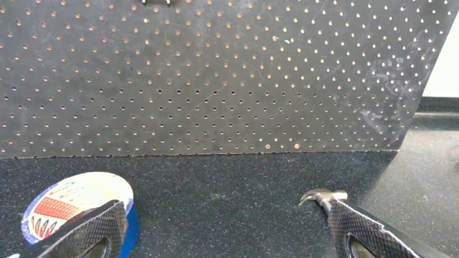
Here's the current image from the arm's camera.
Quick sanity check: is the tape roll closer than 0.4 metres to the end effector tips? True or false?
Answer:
true
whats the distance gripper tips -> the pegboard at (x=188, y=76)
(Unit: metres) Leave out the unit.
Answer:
0.249
